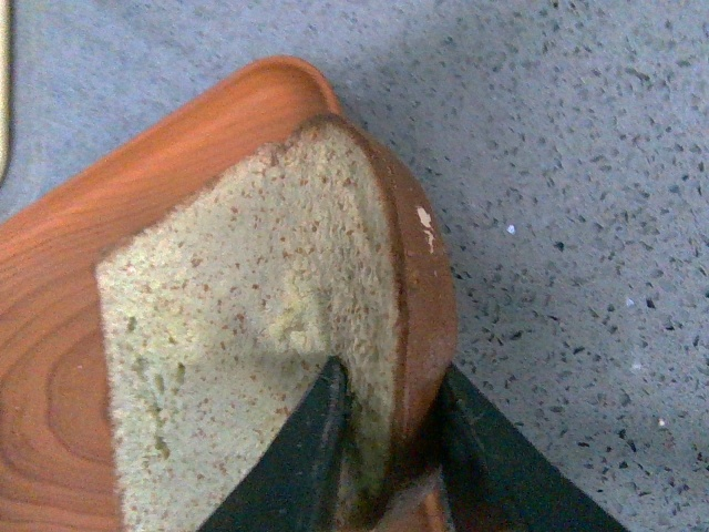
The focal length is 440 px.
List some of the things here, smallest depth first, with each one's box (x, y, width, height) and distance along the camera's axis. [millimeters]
1. bread slice: [96, 115, 360, 416], 132 mm
2. brown wooden tray: [0, 57, 341, 475], 201 mm

